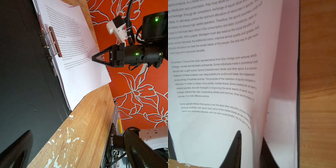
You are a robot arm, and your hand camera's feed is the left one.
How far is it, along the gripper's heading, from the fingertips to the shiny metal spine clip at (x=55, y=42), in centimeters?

About 17.6 centimeters

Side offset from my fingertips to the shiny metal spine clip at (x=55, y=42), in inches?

2.0 inches to the left

